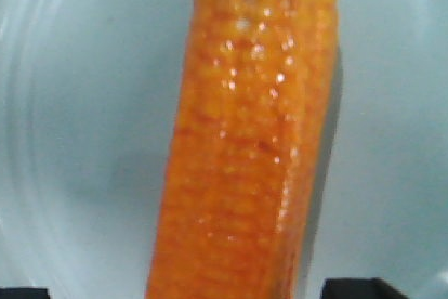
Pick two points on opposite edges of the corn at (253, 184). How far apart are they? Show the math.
Real size ≈ 3.6 cm
Opposite edges: (167, 172), (310, 193)
Size in pixels = √((310 − 167)² + (193 − 172)²) = 145 px
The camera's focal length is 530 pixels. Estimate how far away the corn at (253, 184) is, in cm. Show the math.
Depth = focal length × real size ÷ size in pixels = 530 × 3.6 ÷ 145 = 13.2 cm
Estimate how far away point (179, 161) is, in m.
0.128
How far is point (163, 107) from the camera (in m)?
0.166
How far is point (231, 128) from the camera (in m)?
0.121
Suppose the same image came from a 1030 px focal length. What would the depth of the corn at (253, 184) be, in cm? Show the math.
Depth = focal length × real size ÷ size in pixels = 1030 × 3.6 ÷ 145 = 25.6 cm
